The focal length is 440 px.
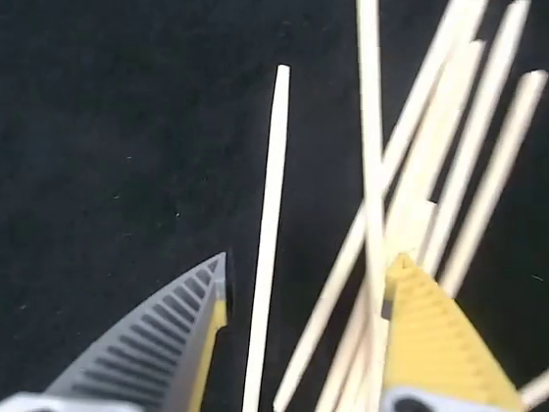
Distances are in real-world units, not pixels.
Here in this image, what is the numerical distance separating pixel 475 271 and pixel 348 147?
2.78 inches

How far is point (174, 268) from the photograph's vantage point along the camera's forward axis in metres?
0.164

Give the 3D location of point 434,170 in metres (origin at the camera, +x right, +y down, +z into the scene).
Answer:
(0.060, -0.013, 0.171)

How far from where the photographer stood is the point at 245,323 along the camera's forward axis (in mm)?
170

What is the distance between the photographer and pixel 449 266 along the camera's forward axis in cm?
17.8

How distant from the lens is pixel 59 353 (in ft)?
0.535

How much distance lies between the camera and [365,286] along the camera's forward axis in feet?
0.570

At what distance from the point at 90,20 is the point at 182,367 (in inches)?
4.77

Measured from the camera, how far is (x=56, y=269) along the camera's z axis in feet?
0.521

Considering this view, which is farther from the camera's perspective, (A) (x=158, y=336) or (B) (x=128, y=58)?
(B) (x=128, y=58)

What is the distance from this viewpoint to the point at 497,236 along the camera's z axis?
178 millimetres

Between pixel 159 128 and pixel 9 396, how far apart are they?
0.377 feet

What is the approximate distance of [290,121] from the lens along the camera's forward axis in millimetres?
162

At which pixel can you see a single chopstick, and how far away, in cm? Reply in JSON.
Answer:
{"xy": [267, 254], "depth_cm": 16.7}

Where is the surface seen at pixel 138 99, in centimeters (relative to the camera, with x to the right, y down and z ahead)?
(-4.8, -3.7, 15.4)

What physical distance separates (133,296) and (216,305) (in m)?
0.061

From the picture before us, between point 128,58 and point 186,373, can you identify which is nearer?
point 186,373
